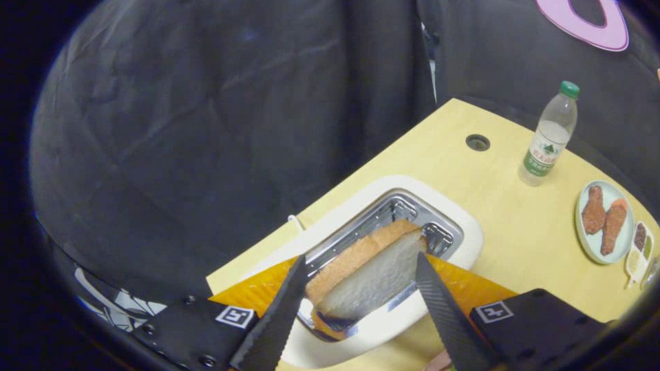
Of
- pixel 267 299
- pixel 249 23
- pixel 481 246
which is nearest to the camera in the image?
pixel 267 299

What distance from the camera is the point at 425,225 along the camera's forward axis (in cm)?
16.8

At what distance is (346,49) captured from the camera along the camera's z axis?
0.430m

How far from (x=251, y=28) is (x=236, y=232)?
0.612m

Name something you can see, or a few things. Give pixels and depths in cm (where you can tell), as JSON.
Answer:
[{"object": "light blue plate", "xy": [581, 228]}, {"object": "small divided dish", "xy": [639, 253]}, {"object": "pale tabletop", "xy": [511, 225], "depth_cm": 26.6}, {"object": "white toaster", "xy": [453, 228], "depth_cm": 15.3}, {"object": "orange sheet", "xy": [470, 283], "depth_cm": 8.7}, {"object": "clear bottle", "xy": [548, 136]}]

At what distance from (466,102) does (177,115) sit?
743 mm

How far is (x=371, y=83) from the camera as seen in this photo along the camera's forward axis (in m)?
0.524

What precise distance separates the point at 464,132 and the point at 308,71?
384mm

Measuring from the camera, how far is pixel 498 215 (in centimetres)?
28.6

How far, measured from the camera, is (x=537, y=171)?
0.260m

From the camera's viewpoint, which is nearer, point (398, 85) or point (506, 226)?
point (506, 226)

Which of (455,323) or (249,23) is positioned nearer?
(455,323)

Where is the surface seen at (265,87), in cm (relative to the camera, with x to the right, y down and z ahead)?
(-14.5, -23.3, 42.3)

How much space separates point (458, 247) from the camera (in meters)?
0.141

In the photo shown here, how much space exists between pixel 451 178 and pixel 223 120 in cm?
47.7

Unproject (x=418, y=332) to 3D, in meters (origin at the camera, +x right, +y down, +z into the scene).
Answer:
(0.102, 0.223, 0.215)

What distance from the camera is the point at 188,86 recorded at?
33.9cm

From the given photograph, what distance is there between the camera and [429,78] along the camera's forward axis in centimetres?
55.4
